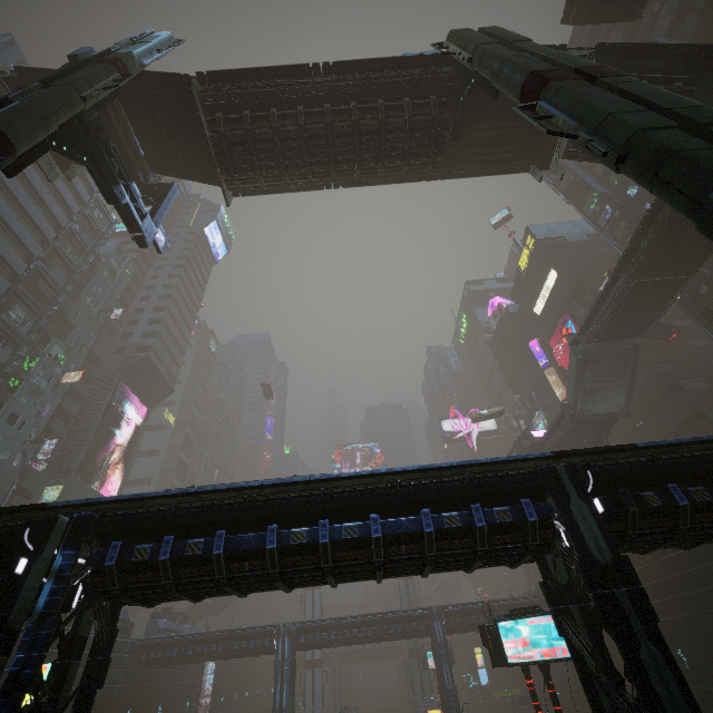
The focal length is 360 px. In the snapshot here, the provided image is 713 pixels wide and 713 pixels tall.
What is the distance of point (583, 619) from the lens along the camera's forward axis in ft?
32.2

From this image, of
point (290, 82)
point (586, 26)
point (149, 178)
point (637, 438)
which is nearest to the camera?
point (290, 82)

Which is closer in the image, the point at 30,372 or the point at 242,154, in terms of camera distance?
the point at 242,154

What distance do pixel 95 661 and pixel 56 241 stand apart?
46004 mm

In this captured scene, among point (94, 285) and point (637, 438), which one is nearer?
point (637, 438)

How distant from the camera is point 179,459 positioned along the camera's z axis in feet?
250

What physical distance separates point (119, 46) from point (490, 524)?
25.0 meters

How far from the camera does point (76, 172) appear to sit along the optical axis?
24.7 m

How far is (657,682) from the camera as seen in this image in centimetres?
706

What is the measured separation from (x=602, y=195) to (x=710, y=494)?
1520 inches

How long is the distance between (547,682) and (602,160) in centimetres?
1776

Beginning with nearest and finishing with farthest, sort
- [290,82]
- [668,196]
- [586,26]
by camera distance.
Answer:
[668,196]
[290,82]
[586,26]

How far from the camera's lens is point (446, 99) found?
17.3 metres

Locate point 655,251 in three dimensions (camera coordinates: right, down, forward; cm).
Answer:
(1866, -657, 2223)

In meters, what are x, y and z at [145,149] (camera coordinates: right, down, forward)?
(-12.51, -12.25, 21.12)

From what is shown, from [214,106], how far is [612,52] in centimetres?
1936

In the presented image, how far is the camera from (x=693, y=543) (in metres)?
10.4

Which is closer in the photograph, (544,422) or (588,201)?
(588,201)

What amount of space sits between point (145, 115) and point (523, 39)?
18672 mm

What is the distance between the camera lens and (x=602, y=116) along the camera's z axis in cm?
688

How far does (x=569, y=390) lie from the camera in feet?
105

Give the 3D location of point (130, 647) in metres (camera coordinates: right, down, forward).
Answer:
(-19.33, 24.96, 30.55)

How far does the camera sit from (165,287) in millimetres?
62719
